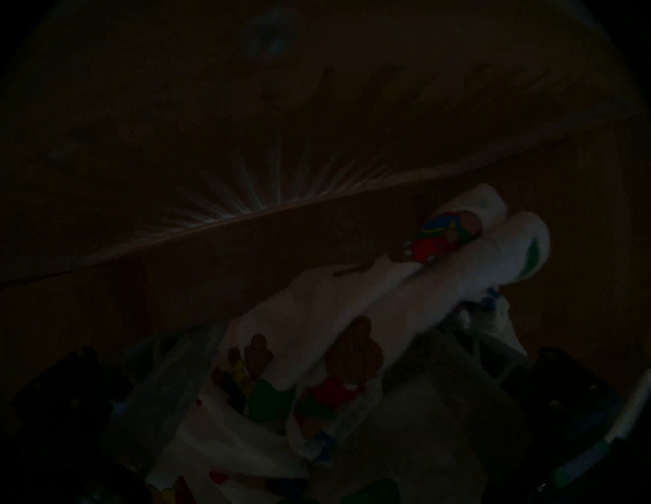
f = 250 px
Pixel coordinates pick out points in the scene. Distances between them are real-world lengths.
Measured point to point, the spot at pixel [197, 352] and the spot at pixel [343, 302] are 5.4 centimetres apart.
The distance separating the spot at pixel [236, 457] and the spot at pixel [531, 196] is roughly 24.9 centimetres.
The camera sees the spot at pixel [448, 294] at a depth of 7.4 centimetres.
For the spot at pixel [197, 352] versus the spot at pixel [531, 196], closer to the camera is the spot at pixel [197, 352].
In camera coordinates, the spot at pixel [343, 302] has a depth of 8.3 centimetres.
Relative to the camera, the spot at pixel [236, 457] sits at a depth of 8.8 centimetres.
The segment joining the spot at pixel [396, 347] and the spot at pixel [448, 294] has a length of 2.3 centimetres.
